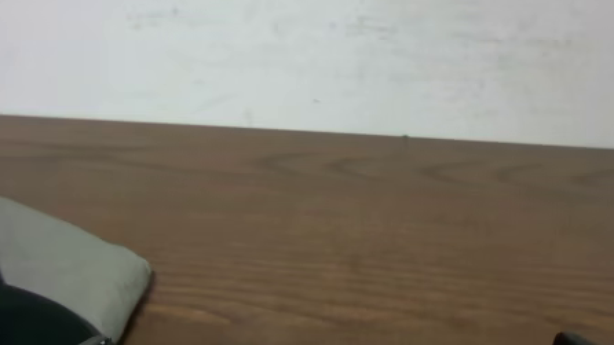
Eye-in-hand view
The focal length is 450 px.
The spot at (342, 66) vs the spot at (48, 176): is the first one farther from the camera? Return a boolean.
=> true
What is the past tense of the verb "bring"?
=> The past tense of "bring" is "brought".
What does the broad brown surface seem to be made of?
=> It seems to be made of wood, or something with a wood-grain finish.
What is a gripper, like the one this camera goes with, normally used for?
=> It is normally used for grasping, holding and moving things.
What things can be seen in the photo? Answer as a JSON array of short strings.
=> ["brown wood-grain surface", "white surface with faint marks", "pale grey object with a rounded corner", "dark object in the lower left corner"]
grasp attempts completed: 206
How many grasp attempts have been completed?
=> 206 grasp attempts
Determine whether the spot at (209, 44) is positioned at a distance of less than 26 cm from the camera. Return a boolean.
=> false
